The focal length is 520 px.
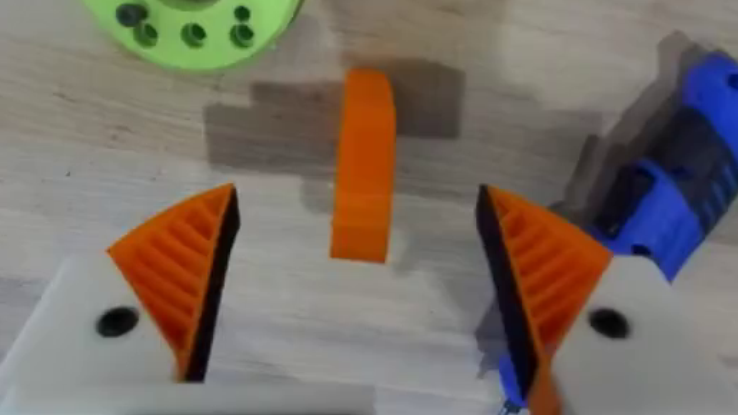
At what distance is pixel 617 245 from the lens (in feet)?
0.797

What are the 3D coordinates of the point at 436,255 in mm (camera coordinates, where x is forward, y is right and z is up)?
(287, 37, -26)

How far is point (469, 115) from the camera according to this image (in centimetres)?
24.3

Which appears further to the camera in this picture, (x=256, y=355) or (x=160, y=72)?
(x=256, y=355)

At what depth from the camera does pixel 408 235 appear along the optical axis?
0.916 ft

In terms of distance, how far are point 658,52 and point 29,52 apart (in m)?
0.276

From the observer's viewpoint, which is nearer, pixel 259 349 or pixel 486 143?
pixel 486 143

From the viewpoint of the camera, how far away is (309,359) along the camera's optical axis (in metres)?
0.328

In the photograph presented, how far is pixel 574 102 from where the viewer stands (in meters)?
0.241

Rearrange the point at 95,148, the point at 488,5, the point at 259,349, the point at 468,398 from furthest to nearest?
the point at 468,398, the point at 259,349, the point at 95,148, the point at 488,5

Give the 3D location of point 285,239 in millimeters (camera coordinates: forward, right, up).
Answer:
(278, -45, -17)

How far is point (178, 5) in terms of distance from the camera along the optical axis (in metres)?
0.199

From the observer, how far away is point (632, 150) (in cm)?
25.6

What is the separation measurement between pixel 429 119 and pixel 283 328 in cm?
15.4

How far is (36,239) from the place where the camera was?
275mm

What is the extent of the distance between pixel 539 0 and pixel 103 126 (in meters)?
0.203

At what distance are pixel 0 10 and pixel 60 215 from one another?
0.336 feet

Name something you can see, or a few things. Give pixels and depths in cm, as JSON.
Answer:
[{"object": "blue screwdriver", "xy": [680, 181], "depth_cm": 22.5}]
